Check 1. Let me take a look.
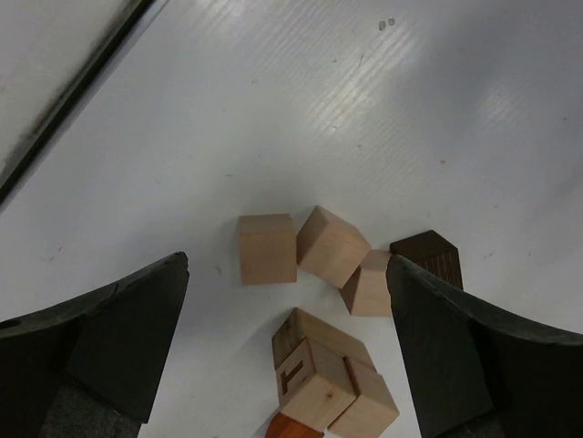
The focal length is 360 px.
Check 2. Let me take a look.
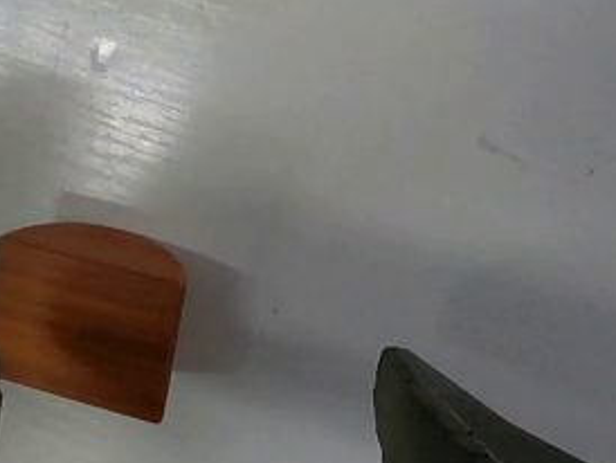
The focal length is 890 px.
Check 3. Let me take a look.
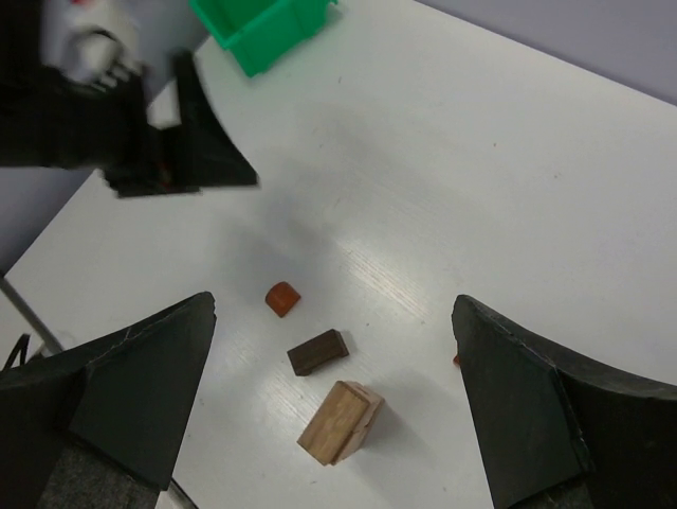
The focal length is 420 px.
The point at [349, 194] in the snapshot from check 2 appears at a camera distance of 6.4 in.
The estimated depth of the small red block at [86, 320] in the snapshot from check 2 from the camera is 6.2 in.
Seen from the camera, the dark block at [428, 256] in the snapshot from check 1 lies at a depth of 8.0 in.
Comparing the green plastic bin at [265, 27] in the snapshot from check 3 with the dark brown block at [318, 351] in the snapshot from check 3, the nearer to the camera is the dark brown block.
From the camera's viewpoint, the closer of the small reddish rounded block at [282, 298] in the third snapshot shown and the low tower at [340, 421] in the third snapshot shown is the low tower.
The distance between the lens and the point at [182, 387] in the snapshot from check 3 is 4.8 in.
